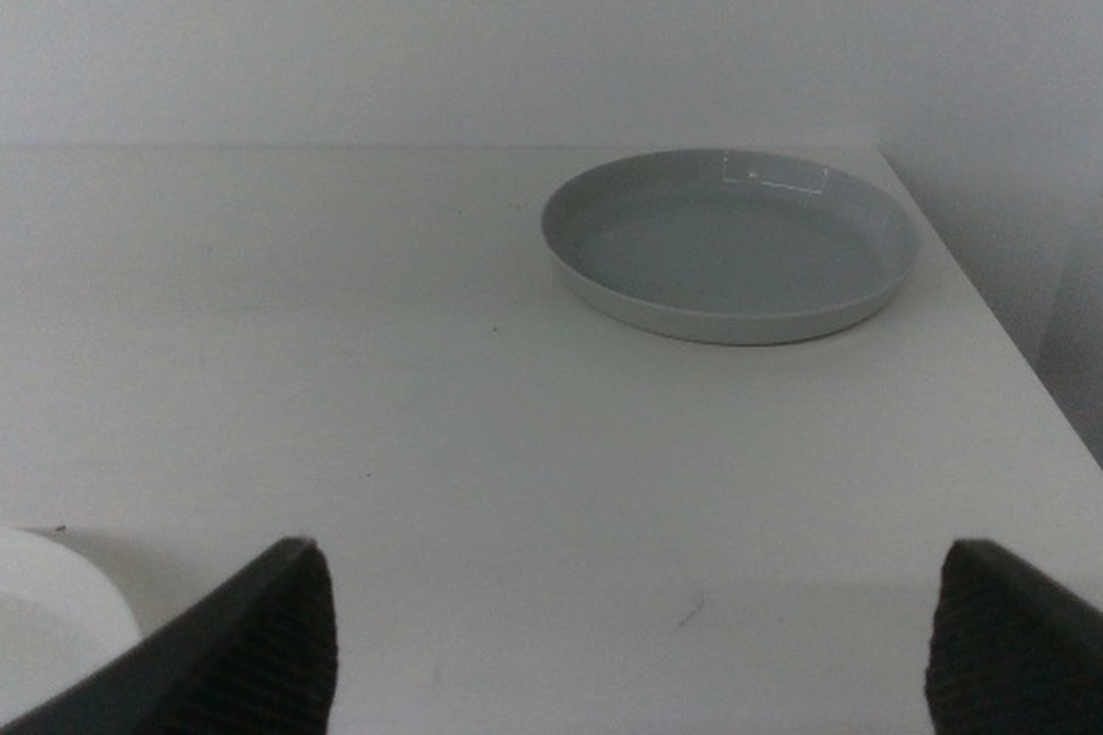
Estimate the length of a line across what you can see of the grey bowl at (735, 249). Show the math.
True size ≈ 18.5 cm
Edge pixels: (549, 246), (917, 246)
Size in pixels = 917 - 549 = 368 px
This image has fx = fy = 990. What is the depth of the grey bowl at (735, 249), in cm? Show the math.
Depth = focal length * true size / size in pixels = 990 * 18.5 / 368 = 49.8 cm
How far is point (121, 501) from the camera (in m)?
0.346
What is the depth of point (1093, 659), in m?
0.087
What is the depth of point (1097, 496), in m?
0.358
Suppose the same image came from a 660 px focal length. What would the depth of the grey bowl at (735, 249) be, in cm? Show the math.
Depth = focal length * true size / size in pixels = 660 * 18.5 / 368 = 33.2 cm
